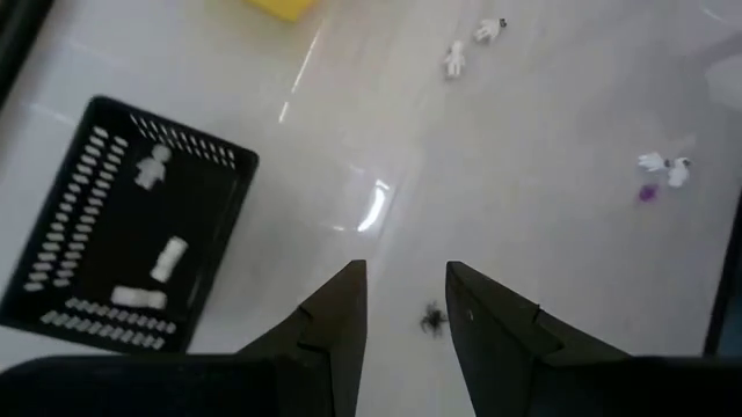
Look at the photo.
Pointing the TCP at the black spider @ (x=434, y=319) means moving it in the image down.
Moving straight along its axis, the tool tip reaches the level of the black spider @ (x=434, y=319) after 19.9 centimeters.
The gap from the gripper tips to the black basket @ (x=128, y=226) is around 26.7 centimeters.
To bring the tool in line with the black spider @ (x=434, y=319), nudge it right.
